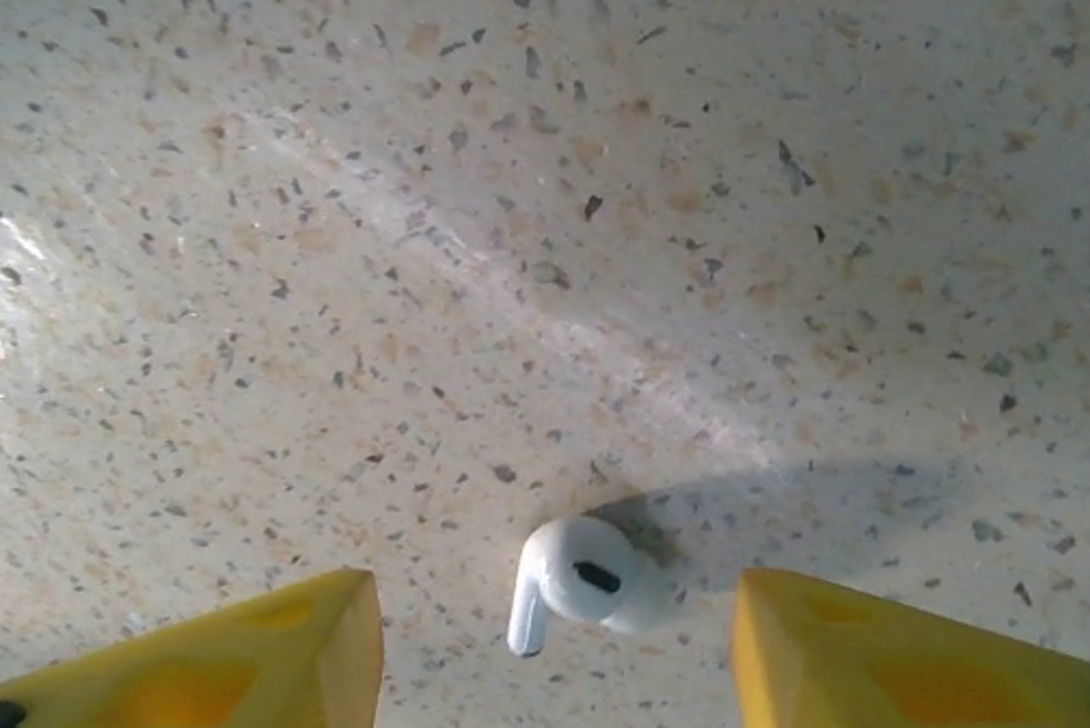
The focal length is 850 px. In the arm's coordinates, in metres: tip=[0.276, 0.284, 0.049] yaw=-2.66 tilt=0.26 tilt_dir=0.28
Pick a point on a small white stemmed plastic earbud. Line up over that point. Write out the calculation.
Small white stemmed plastic earbud: at (579, 571)
Where the gripper would land: (618, 430)
Offset right in the picture ≈ -0.005 m
Offset up in the picture ≈ -0.022 m
Picture right, in the arm's axes = (cos(yaw), sin(yaw)) = (cos(-2.66), sin(-2.66)) = (-0.886, -0.463)
Picture up, in the arm's axes = (-sin(yaw), cos(yaw)) = (0.463, -0.886)
Move = offset right × picture right + offset up × picture up = -0.005 × (-0.886, -0.463) + (-0.022) × (0.463, -0.886) = (-0.006, 0.022) m
Goal = tip + move = (0.276, 0.284) + (-0.006, 0.022) = (0.270, 0.306) m
Distance to move = √((-0.006)² + 0.022²) = 0.023 m
Lined up already (within 0.02 m)? 0.023 ≥ 0.02, so no
